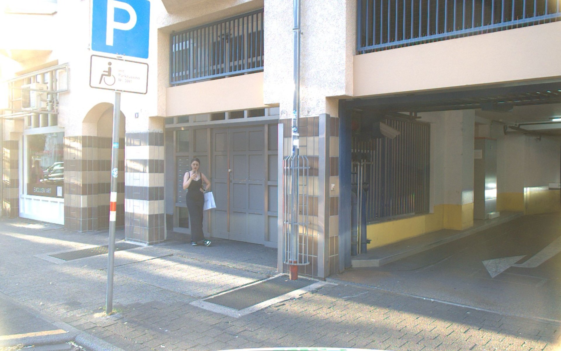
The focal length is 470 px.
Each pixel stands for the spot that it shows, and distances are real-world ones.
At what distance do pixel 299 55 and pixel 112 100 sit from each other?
4903 millimetres

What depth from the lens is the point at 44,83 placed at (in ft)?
40.1

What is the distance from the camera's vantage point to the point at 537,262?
23.3 feet

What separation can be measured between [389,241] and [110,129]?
22.5 feet

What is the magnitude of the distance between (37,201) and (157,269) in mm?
7261

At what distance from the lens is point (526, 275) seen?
6.35m

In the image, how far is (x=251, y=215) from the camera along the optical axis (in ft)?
29.7

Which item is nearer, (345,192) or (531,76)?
(531,76)

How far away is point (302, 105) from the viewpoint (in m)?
6.42

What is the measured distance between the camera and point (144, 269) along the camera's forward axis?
6957 mm

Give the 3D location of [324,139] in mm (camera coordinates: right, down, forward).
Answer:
(511, -414, 6131)

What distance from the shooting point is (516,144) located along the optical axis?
43.3 feet

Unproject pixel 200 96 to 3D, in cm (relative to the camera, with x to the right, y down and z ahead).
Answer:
(-145, -123, 803)

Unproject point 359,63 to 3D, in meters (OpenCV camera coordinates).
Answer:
(0.95, -1.33, 6.04)

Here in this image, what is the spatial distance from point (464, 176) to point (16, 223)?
10824mm

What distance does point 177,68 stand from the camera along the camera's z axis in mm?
10465

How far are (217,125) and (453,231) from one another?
5271mm

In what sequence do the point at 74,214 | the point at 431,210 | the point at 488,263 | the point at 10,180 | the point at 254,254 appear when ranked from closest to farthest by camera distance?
the point at 488,263, the point at 254,254, the point at 431,210, the point at 74,214, the point at 10,180

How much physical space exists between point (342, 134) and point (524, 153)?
350 inches

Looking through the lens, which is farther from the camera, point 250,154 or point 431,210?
point 431,210

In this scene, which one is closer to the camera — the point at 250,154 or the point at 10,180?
the point at 250,154

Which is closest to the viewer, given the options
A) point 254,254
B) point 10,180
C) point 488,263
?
point 488,263

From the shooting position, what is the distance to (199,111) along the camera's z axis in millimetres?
8046
